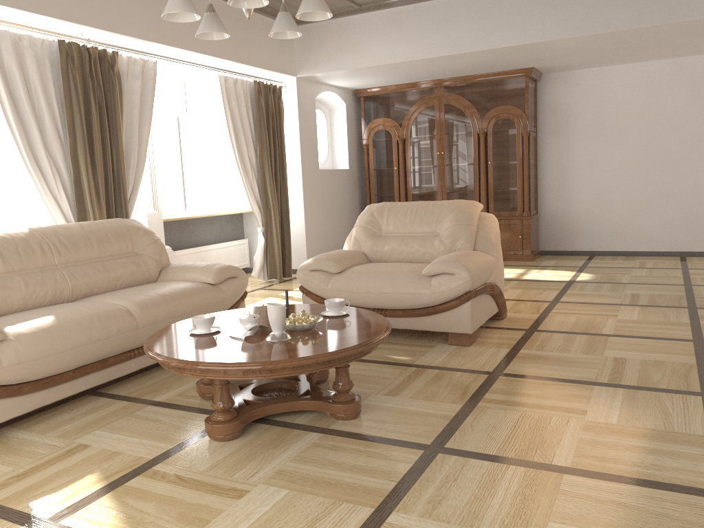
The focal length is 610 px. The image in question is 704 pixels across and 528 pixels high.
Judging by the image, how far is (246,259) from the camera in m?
7.53

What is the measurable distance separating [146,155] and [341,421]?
3.44 metres

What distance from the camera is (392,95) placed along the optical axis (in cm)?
804

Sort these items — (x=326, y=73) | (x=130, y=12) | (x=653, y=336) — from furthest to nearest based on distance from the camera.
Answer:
1. (x=326, y=73)
2. (x=130, y=12)
3. (x=653, y=336)

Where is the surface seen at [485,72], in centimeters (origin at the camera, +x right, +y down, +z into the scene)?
(160, -231, 736)

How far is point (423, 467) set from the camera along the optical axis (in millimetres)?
2284

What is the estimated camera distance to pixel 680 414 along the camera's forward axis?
2646 mm

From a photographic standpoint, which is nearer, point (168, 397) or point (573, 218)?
point (168, 397)

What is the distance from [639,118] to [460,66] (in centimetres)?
229

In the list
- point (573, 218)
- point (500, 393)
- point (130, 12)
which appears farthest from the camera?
point (573, 218)

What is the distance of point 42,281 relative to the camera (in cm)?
345

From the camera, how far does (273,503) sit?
208 centimetres

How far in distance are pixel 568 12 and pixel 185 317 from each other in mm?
4452

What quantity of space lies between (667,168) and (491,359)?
4.94 metres

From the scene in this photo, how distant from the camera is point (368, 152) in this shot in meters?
8.37

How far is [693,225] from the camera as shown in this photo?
7.16 meters

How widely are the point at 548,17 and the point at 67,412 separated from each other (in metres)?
5.20

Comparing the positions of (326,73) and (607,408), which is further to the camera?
(326,73)

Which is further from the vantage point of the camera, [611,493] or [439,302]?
[439,302]

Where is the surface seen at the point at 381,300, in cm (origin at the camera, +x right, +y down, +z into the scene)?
(20, 25, 406)

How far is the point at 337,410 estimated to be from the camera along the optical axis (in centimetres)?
274

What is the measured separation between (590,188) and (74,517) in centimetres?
704

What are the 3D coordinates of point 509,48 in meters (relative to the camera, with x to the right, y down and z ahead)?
(1.56, -2.13, 6.02)
